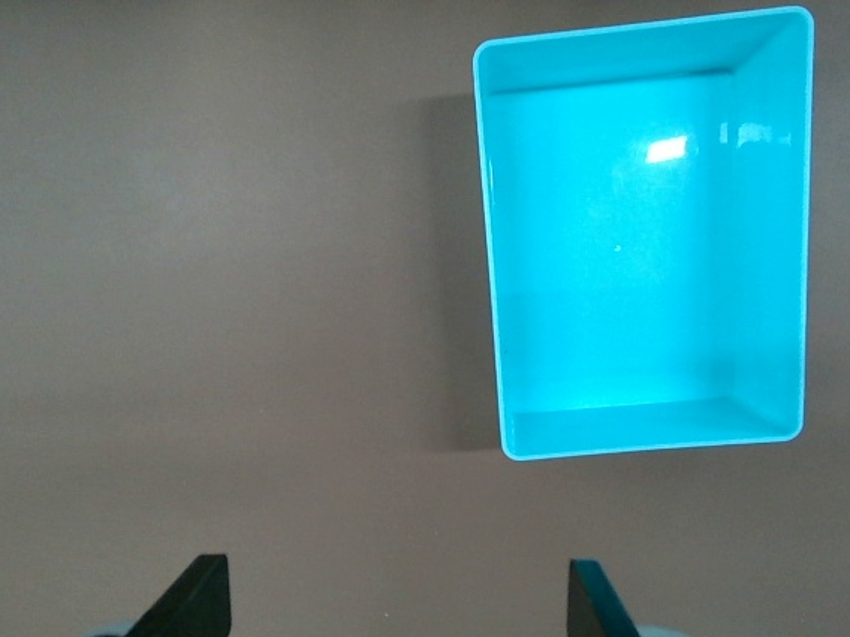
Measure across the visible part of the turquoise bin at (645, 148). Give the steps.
Physical size ≈ 25.5 cm
Opposite edges: (488, 246), (807, 222)
Apparent size = sqrt((807 - 488)^2 + (246 - 222)^2) = 320 px
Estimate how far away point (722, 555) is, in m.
0.587
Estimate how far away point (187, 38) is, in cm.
51.5
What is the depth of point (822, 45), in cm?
49.5
